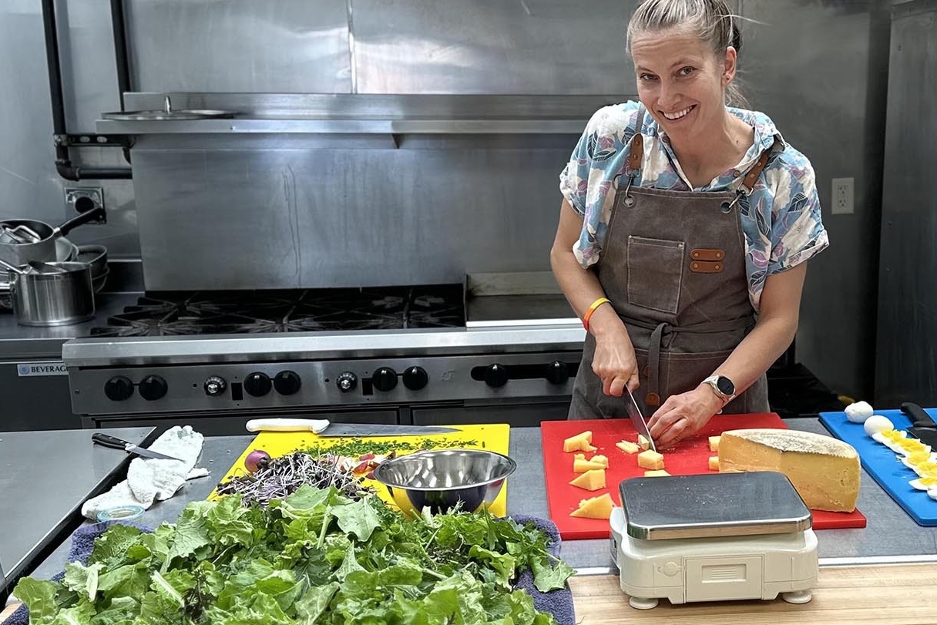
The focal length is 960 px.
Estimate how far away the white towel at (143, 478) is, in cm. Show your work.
Opposite edges: (85, 517), (203, 437)
Actual span ≈ 27.8 cm
Span in the image = √((203 − 85)² + (517 − 437)²) = 143 px
Distance from the camera = focal length × actual span ÷ span in the image = 960 × 27.8 ÷ 143 = 186.6 cm
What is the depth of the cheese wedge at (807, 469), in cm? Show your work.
Opposite edges: (717, 452), (861, 480)
Actual span ≈ 27.2 cm
Span in the image = √((861 − 717)² + (480 − 452)²) = 147 px
Distance from the camera = focal length × actual span ÷ span in the image = 960 × 27.2 ÷ 147 = 177.6 cm
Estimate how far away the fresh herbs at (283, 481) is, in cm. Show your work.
Opposite edges: (216, 489), (364, 479)
Actual span ≈ 27.5 cm
Span in the image = √((364 − 216)² + (489 − 479)²) = 148 px
Distance from the camera = focal length × actual span ÷ span in the image = 960 × 27.5 ÷ 148 = 178.4 cm
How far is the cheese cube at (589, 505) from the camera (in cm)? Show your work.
Opposite edges: (570, 512), (610, 512)
Actual span ≈ 7.3 cm
Span in the image = 610 − 570 = 40 px
Distance from the camera = focal length × actual span ÷ span in the image = 960 × 7.3 ÷ 40 = 175.2 cm
